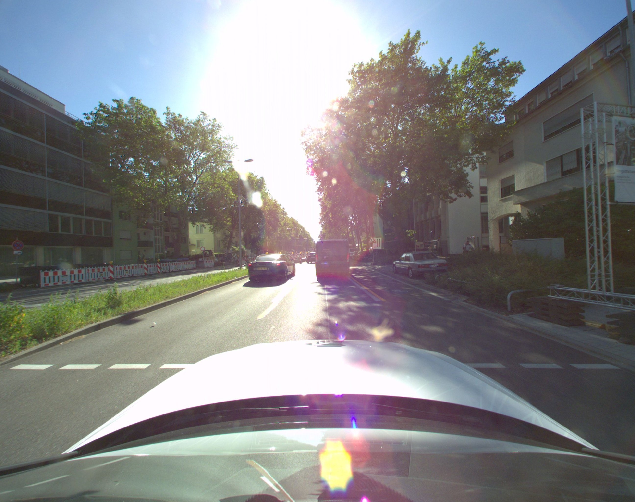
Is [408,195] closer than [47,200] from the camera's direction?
Yes

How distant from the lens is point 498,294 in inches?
253

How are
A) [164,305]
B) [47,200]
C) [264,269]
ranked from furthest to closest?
[47,200], [264,269], [164,305]

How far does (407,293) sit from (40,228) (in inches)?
1325

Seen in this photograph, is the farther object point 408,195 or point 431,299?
point 408,195

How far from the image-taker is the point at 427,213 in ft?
122

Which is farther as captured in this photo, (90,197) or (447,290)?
(90,197)

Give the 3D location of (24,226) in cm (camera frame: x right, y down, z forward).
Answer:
(-2710, -207, 2166)

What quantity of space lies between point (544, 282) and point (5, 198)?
3640 centimetres

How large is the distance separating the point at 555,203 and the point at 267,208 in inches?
1737

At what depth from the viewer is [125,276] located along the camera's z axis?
19447mm

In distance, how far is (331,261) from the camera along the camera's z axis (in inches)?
535

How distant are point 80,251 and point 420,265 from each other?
36.2 m

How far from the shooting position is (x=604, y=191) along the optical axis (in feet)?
13.7

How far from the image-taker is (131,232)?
114 ft

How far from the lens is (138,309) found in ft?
20.3

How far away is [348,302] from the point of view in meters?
7.07

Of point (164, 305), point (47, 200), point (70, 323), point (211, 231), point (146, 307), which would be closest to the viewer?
point (70, 323)

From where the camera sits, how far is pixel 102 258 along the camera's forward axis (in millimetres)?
30421

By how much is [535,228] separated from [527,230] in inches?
27.3

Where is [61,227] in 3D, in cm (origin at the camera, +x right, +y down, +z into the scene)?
(-3357, -276, 3057)

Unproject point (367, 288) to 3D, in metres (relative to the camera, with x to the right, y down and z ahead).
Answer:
(1.84, 1.57, 9.64)

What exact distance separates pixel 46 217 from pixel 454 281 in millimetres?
35527
